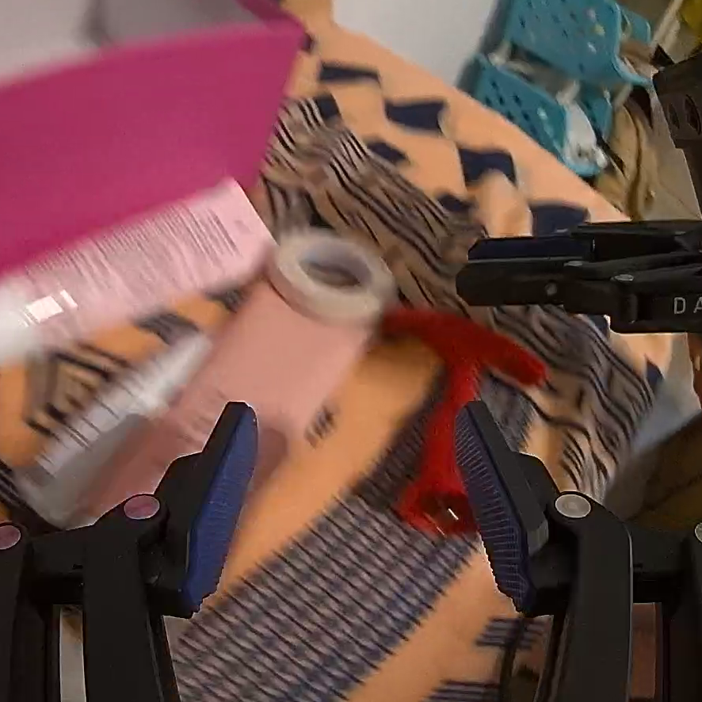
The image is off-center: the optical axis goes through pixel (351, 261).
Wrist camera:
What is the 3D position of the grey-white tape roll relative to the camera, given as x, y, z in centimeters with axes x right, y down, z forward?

(-2.4, -0.7, 21.9)

